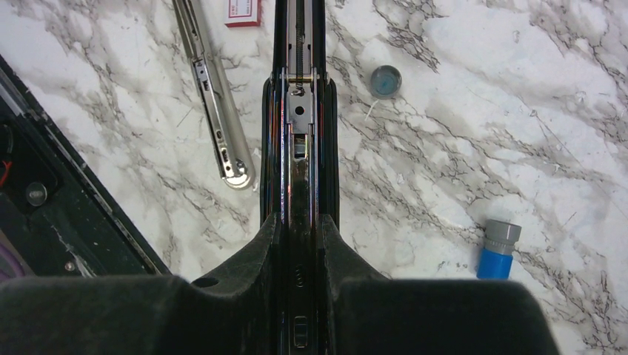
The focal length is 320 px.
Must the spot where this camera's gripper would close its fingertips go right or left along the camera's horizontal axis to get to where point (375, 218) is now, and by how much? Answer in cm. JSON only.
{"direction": "right", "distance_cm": 6.9}

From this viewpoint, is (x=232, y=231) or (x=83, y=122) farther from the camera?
(x=83, y=122)

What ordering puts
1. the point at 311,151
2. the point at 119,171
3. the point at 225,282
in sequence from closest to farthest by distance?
the point at 225,282 → the point at 311,151 → the point at 119,171

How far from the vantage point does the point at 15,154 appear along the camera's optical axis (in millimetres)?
404

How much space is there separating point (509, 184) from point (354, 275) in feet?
1.009

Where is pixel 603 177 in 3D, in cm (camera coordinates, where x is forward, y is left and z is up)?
(30.9, -28.0, 0.2)

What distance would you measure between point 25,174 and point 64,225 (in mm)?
82

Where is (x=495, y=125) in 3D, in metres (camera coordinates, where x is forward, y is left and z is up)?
(0.323, -0.182, 0.055)

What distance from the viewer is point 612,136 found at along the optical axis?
12.10 inches

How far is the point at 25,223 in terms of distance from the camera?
41.0 centimetres

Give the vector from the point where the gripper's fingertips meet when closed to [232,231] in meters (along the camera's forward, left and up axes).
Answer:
(0.221, 0.090, -0.041)

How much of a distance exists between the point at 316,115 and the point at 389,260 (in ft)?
0.816

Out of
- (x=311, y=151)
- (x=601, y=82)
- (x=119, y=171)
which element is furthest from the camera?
(x=119, y=171)

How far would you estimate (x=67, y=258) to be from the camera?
40.2 centimetres

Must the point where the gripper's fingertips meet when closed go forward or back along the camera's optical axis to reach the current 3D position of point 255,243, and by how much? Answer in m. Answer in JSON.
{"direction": "back", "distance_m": 0.046}

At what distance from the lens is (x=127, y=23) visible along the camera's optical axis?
38.5cm

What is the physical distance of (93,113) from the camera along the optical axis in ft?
1.298

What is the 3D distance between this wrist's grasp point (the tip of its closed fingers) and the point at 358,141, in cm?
21.1

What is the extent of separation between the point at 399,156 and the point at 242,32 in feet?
0.736

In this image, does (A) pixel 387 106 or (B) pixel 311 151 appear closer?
(B) pixel 311 151

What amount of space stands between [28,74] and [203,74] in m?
0.257

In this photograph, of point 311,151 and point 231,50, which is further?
point 231,50

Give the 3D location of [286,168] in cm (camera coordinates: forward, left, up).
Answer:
(13.4, 1.2, 0.4)

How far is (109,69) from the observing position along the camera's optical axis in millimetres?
391

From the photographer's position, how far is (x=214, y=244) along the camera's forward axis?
374 millimetres

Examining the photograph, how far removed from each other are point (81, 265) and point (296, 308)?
402 millimetres

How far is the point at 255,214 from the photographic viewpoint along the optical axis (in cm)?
36.5
